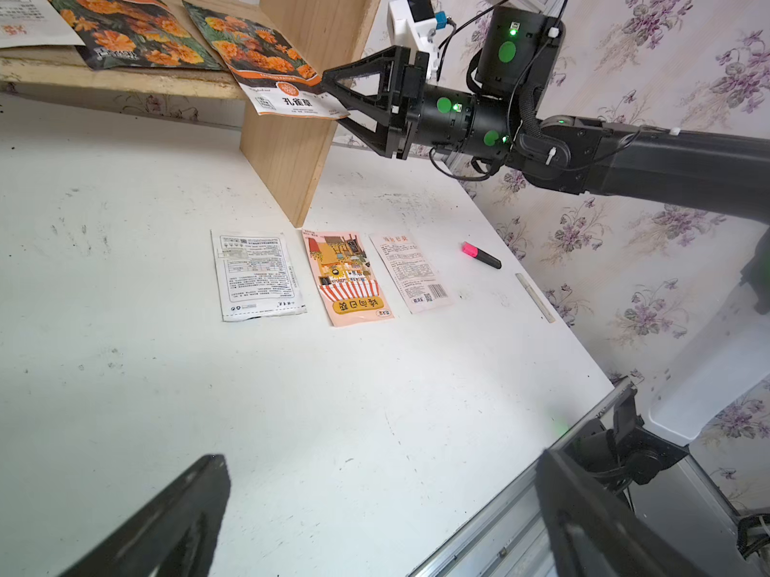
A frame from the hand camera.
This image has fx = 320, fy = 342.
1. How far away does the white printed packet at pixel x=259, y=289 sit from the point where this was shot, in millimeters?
Around 441 millimeters.
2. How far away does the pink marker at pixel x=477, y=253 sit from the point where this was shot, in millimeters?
Around 735 millimeters.
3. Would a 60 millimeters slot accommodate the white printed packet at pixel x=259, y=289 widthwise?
No.
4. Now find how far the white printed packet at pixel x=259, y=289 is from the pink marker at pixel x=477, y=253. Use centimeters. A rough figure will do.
Around 49 centimeters.
